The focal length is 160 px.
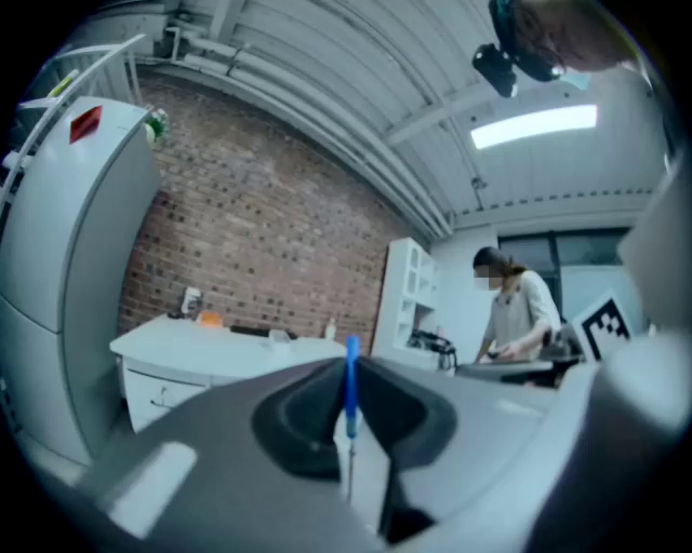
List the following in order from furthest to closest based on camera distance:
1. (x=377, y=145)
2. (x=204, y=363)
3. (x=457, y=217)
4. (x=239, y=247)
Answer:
(x=457, y=217) > (x=377, y=145) > (x=239, y=247) > (x=204, y=363)

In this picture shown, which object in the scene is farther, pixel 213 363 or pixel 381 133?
pixel 381 133

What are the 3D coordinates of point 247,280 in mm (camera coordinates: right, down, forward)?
(-663, 23, 982)

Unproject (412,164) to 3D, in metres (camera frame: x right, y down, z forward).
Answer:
(0.841, -1.449, 1.775)

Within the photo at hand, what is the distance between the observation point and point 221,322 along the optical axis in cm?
81.1

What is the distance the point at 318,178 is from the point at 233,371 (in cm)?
152.1

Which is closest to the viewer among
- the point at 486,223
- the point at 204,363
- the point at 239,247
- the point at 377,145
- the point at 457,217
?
the point at 204,363

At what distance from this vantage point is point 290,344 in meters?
0.753

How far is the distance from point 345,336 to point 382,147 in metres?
1.825

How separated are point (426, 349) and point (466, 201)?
231.9 cm

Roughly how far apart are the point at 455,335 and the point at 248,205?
8.801 feet

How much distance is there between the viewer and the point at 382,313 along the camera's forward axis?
5.489 feet

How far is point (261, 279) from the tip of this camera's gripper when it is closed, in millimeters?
1109

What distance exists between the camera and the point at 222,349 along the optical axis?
56.2cm

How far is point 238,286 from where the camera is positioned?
94.5cm

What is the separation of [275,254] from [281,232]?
17.1 cm

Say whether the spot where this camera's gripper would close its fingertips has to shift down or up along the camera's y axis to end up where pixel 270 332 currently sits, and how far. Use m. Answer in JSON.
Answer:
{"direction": "down", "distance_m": 0.239}

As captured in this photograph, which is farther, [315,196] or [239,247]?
[315,196]

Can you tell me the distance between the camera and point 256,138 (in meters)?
0.975

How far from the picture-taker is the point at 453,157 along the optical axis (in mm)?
1498

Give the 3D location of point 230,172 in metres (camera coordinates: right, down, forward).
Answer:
(-0.817, -0.738, 0.885)

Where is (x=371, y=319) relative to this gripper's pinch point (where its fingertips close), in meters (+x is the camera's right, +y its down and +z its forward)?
(0.253, 0.405, 1.605)

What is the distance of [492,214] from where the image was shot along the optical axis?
2.010m

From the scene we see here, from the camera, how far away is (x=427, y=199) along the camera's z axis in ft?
5.933

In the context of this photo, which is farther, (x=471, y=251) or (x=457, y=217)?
(x=457, y=217)

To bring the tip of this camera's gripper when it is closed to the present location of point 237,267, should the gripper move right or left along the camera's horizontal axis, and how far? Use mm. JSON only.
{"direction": "left", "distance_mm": 723}

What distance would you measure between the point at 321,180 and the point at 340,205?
28.9 cm
